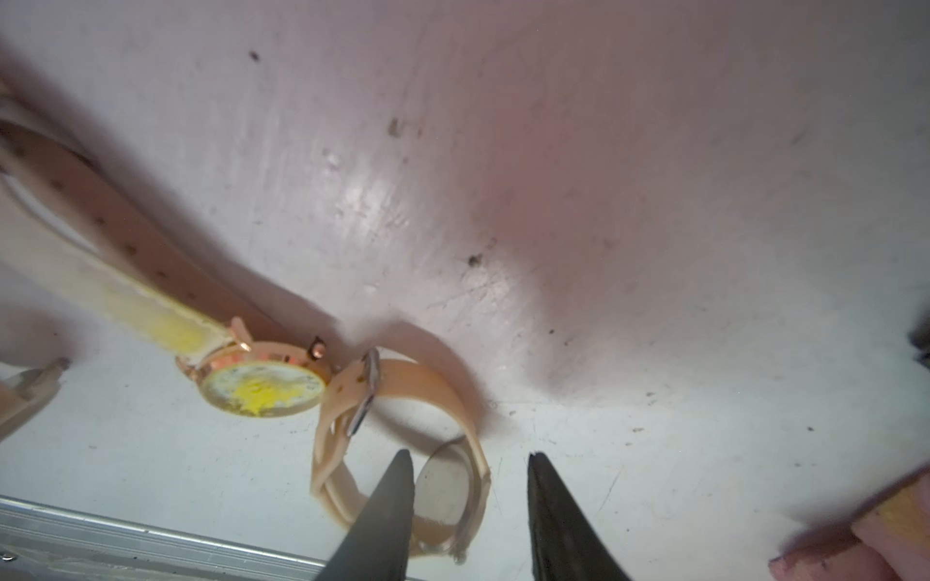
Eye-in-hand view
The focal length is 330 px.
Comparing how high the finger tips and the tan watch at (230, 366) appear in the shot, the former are lower.
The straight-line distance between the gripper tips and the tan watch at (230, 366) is 6.8 centimeters.
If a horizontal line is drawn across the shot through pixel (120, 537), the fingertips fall above it.
